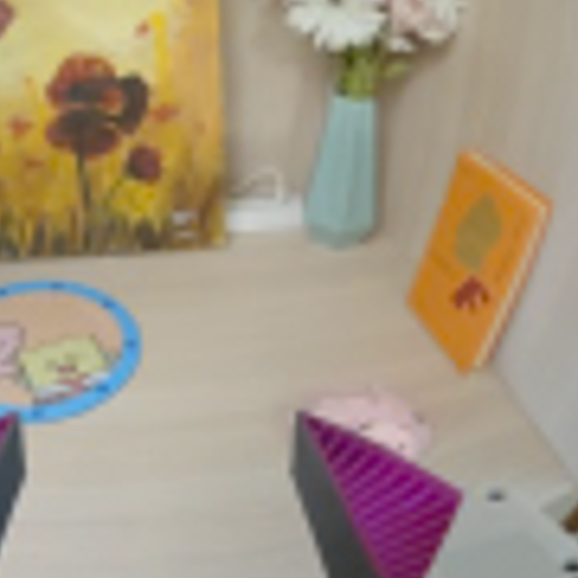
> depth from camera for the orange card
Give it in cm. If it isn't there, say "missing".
around 54.1 cm
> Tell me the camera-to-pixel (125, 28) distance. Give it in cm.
around 56.1 cm
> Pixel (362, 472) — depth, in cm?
around 13.0 cm
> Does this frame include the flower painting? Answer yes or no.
yes
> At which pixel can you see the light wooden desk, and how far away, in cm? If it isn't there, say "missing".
(170, 388), 51.3 cm
